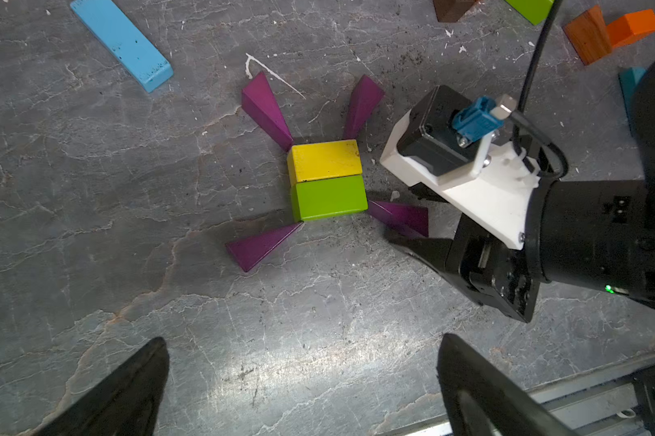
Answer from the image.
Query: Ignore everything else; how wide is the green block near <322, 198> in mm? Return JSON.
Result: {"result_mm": 30}
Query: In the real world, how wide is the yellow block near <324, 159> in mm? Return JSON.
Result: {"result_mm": 29}
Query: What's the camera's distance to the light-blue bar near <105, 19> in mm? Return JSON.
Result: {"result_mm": 225}
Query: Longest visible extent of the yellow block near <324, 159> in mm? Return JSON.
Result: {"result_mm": 63}
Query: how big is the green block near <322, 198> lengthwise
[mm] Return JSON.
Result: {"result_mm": 63}
